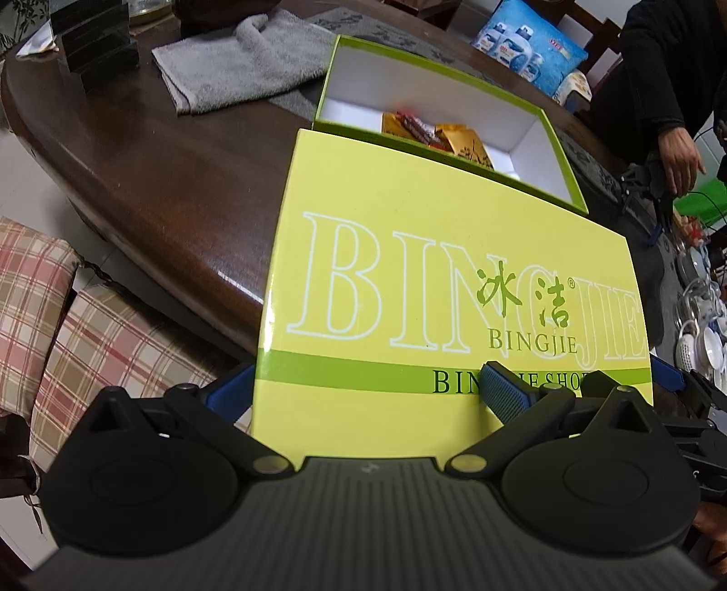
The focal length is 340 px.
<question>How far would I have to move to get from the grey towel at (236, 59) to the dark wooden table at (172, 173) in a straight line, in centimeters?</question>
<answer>22.6</answer>
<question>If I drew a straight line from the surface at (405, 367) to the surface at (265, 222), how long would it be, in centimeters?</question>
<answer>21.1</answer>
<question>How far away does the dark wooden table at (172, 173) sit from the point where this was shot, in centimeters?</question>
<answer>28.4</answer>
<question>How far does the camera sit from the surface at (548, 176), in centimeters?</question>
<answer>34.1</answer>
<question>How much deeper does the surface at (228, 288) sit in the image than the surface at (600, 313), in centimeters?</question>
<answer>7.0</answer>
